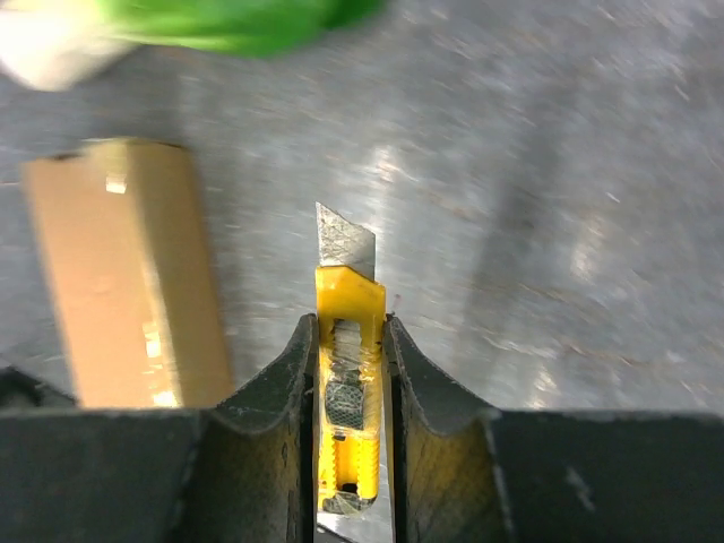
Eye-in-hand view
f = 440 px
Depth to the box at 183,283, please. (Unit: centimetres) Just the number.
Answer: 27.1
In terms of distance to the camera, which is greater: the point at 173,386 or the point at 707,352?
Answer: point at 173,386
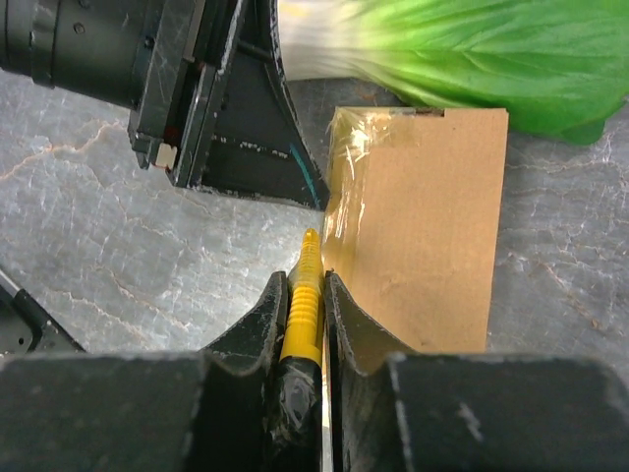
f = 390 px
Depth to the box at 432,226, please. (Unit: centimetres) Just the number.
Answer: 20.4
In terms of distance to the camera, which is greater: the point at 609,274 or the point at 607,44?
Answer: point at 609,274
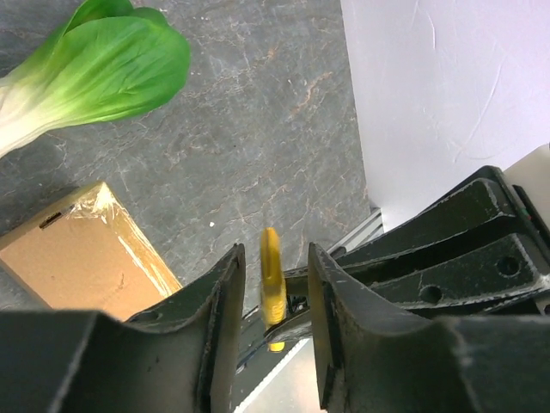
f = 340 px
Depth to the point at 195,264, please. (Unit: centimetres) Just the number.
Answer: 42.9
In terms of distance to the camera, which is greater: the bok choy at 86,69 or the point at 269,267?
Answer: bok choy at 86,69
